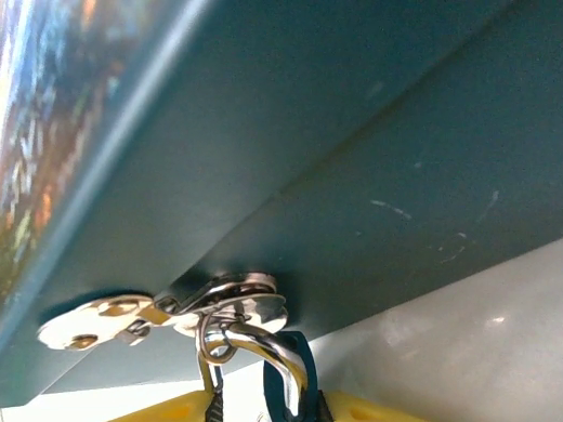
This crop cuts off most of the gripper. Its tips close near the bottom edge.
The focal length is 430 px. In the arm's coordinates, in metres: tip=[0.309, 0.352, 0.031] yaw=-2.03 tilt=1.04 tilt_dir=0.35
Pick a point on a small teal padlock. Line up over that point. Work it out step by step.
Small teal padlock: pixel (288, 417)
Where the gripper would land: (270, 412)
Offset right in the image ~ 0.007 m
Offset up in the image ~ 0.000 m
Image right, in the arm's axes = (cos(yaw), sin(yaw)) = (cos(-2.03), sin(-2.03)) = (-0.443, -0.896)
Image up, in the arm's axes = (-sin(yaw), cos(yaw)) = (0.896, -0.443)
Move = offset right * image right + offset up * image up = 0.007 * (-0.443, -0.896) + 0.000 * (0.896, -0.443) = (-0.003, -0.006) m
New position = tip + move = (0.309, 0.352) + (-0.003, -0.006) = (0.306, 0.346) m
Length of the move = sqrt((-0.003)**2 + (-0.006)**2) = 0.007 m
Lined up to begin with (within 0.02 m)? 0.007 < 0.02, so yes
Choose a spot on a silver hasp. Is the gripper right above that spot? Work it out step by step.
Silver hasp: pixel (234, 308)
Where the gripper would land: (270, 412)
Offset right in the image ~ 0.014 m, after correcting for the viewing angle (in raw pixels, the point is left of the landing spot)
Offset up in the image ~ 0.021 m
Image right, in the arm's axes = (cos(yaw), sin(yaw)) = (cos(-2.03), sin(-2.03)) = (-0.443, -0.896)
Image up, in the arm's axes = (-sin(yaw), cos(yaw)) = (0.896, -0.443)
Move = offset right * image right + offset up * image up = 0.014 * (-0.443, -0.896) + 0.021 * (0.896, -0.443) = (0.013, -0.022) m
New position = tip + move = (0.309, 0.352) + (0.013, -0.022) = (0.322, 0.330) m
Length of the move = sqrt(0.013**2 + (-0.022)**2) = 0.026 m
Lined up (within 0.02 m)? 0.026 >= 0.02, so no
